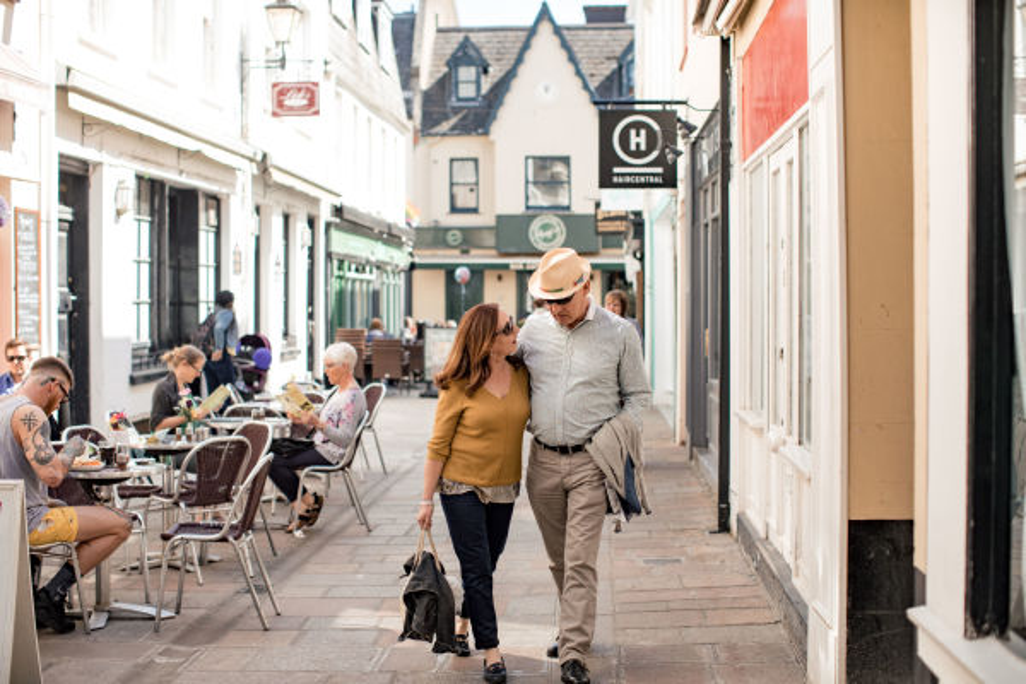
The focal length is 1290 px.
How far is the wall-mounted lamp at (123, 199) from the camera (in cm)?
1310.2
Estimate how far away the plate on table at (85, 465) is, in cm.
712.3
